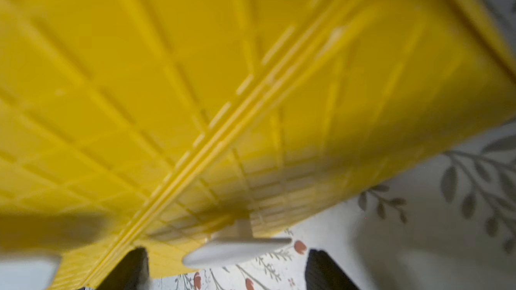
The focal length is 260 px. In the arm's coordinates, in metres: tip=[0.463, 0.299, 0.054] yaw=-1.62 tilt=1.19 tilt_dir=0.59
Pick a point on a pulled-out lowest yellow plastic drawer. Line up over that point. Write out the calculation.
Pulled-out lowest yellow plastic drawer: at (151, 64)
Going straight down, the gripper lands at: (230, 263)
Error right in the picture ≈ 0.054 m, after correcting for the viewing angle (in raw pixels, the point is left of the landing spot)
Error up in the picture ≈ 0.033 m
Picture right, in the arm's axes = (cos(yaw), sin(yaw)) = (cos(-1.62), sin(-1.62)) = (-0.049, -0.999)
Picture up, in the arm's axes = (-sin(yaw), cos(yaw)) = (0.999, -0.049)
Move = error right × picture right + error up × picture up = 0.054 × (-0.049, -0.999) + 0.033 × (0.999, -0.049) = (0.030, -0.056) m
Goal = tip + move = (0.463, 0.299) + (0.030, -0.056) = (0.493, 0.243) m
Distance to move = √(0.030² + (-0.056)²) = 0.064 m
Lined up before moving (within 0.02 m)? 0.064 ≥ 0.02, so no
